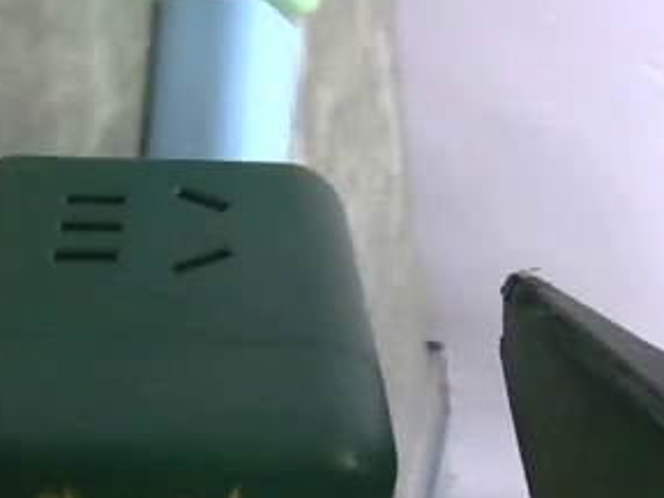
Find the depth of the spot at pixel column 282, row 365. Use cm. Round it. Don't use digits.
nine centimetres
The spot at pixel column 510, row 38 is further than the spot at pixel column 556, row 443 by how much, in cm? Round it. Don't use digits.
thirty-eight centimetres
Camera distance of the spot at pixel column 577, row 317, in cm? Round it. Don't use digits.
twelve centimetres
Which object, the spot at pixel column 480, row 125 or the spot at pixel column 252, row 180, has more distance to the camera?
the spot at pixel column 480, row 125
